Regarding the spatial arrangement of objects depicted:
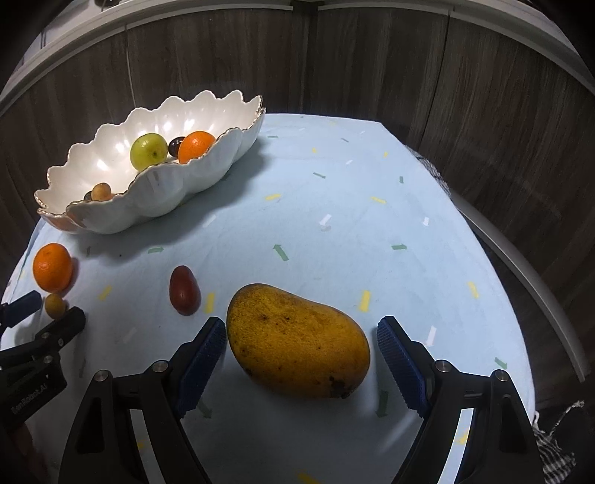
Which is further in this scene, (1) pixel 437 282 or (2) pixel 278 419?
(1) pixel 437 282

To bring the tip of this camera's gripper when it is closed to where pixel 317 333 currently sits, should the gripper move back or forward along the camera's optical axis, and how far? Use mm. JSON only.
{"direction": "back", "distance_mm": 39}

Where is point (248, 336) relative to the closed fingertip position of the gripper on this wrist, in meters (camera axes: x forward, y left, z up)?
(-0.036, 0.024, 0.002)

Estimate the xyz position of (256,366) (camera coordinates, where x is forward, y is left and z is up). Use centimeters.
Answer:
(8.7, 1.8, -4.6)

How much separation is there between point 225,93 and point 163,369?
58.0 centimetres

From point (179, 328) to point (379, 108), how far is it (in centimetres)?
48.3

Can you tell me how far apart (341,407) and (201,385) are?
0.226 ft

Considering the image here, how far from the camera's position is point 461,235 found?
0.177 m

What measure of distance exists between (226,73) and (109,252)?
486 mm

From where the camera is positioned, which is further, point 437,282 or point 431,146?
point 431,146

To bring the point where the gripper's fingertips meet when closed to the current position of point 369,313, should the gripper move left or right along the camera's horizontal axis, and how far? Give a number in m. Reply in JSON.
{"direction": "right", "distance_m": 0.040}

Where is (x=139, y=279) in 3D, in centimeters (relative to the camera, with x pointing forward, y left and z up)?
(14.0, 12.0, -1.7)

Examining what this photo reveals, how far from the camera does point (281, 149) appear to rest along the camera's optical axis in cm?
26.7

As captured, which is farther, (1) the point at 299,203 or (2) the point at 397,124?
(2) the point at 397,124

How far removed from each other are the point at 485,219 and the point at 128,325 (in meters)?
0.472

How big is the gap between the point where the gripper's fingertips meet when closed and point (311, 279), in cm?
2.9

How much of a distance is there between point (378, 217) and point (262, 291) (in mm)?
126

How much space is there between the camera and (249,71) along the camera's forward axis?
41.4cm

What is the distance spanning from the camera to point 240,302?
4.24 inches

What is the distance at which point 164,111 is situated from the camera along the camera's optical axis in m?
0.259

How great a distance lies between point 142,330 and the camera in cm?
11.6

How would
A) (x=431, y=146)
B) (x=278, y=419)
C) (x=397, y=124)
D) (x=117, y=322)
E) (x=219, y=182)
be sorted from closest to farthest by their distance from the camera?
(x=278, y=419) → (x=117, y=322) → (x=219, y=182) → (x=431, y=146) → (x=397, y=124)

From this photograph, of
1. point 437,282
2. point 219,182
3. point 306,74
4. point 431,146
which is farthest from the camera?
point 306,74

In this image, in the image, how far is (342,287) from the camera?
0.474 ft

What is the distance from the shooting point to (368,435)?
0.086 meters

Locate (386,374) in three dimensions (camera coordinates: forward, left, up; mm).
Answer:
(108, -47, -65)

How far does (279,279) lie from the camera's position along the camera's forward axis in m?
0.147
